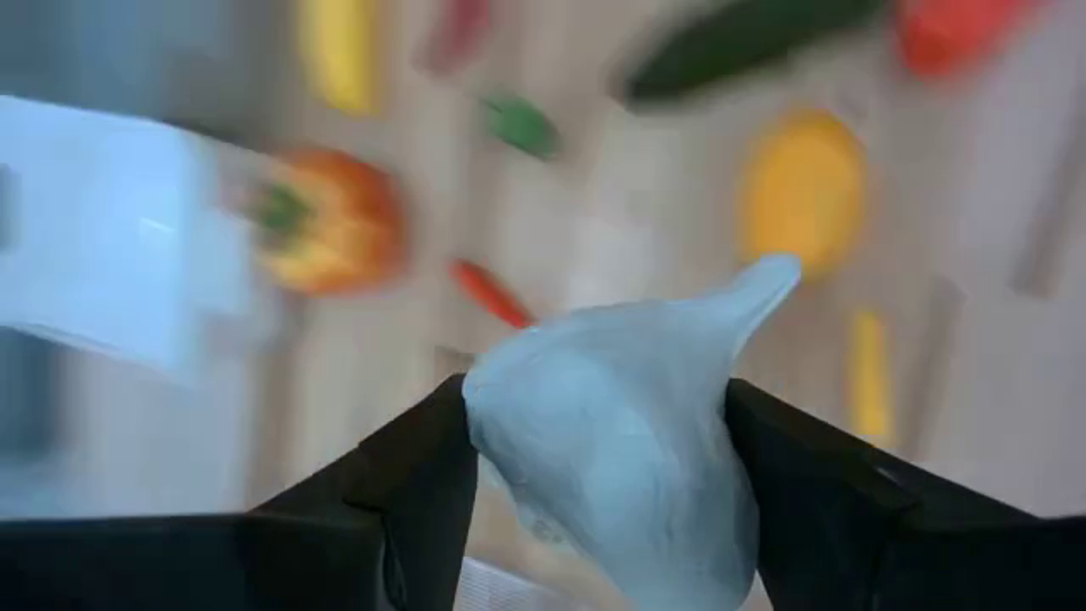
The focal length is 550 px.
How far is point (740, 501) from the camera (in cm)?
8.5
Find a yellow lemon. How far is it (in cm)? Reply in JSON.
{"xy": [800, 192], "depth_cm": 22.8}
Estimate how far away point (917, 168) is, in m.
0.259
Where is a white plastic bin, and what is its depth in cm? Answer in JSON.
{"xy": [102, 255], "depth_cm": 32.3}
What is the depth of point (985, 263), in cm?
25.6
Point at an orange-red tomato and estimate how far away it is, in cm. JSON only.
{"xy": [331, 216], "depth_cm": 28.2}
